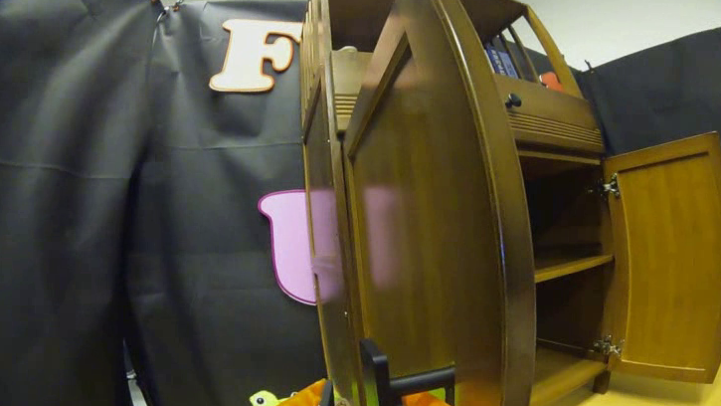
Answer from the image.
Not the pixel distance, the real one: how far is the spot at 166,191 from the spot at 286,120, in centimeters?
34.6

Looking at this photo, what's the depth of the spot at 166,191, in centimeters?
62.3

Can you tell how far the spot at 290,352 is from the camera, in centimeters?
66.2

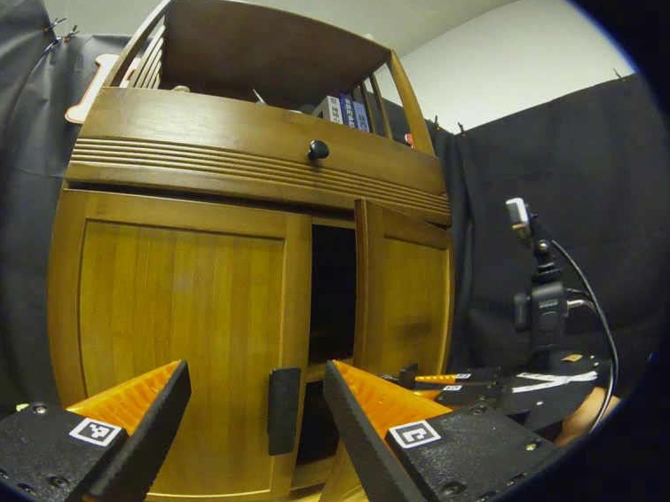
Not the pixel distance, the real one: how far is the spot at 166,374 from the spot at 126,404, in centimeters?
3.8

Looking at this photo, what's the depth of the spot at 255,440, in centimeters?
24.8

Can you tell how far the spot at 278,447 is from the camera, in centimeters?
23.8

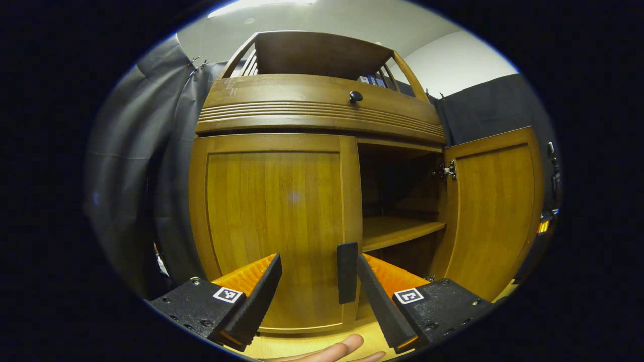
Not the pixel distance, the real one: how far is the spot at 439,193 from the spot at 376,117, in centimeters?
28.5

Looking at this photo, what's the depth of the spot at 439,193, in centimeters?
34.6

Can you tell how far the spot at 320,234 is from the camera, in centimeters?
22.4

